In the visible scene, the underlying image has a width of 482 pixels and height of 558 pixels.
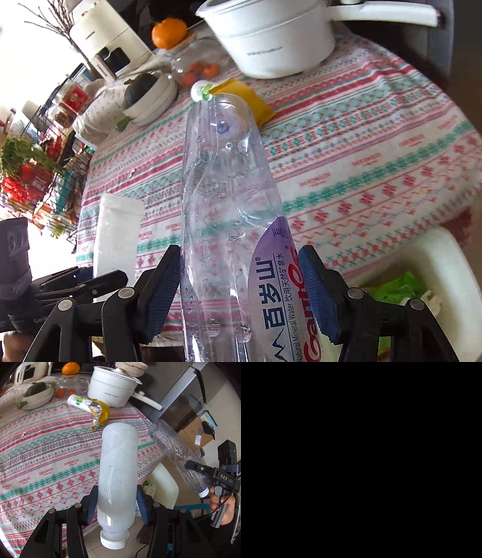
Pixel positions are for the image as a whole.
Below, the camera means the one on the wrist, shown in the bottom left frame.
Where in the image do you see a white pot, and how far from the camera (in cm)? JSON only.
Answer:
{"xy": [113, 390], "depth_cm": 29.0}

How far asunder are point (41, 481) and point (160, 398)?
0.699 metres

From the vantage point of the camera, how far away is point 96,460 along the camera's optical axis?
0.238 meters

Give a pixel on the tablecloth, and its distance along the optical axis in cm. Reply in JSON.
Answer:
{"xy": [44, 452], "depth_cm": 18.4}

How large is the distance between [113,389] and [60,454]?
1.031ft

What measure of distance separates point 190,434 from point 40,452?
4.285 feet

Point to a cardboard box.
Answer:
(197, 432)

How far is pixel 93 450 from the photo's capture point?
24.9cm

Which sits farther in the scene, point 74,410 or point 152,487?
point 152,487

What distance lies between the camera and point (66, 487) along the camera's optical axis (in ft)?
0.579

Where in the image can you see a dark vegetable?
(36, 388)

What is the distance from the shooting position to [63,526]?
0.132m

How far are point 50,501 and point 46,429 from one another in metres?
0.215

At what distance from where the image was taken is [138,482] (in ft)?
0.855

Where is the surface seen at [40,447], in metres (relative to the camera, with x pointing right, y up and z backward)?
(-0.213, 0.045, -0.182)

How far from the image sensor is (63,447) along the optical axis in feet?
0.701

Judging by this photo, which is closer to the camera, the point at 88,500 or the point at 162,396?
the point at 88,500

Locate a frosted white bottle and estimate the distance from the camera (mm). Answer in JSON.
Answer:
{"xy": [118, 476], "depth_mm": 94}

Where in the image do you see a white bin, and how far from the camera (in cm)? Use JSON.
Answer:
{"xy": [163, 487], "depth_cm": 46.5}

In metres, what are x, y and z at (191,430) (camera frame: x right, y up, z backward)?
(0.877, 0.402, -0.796)

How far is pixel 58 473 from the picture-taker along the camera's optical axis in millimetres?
182

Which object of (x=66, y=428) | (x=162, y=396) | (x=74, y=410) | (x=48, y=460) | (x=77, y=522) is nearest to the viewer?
(x=77, y=522)

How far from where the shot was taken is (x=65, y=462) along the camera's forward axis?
20.0cm
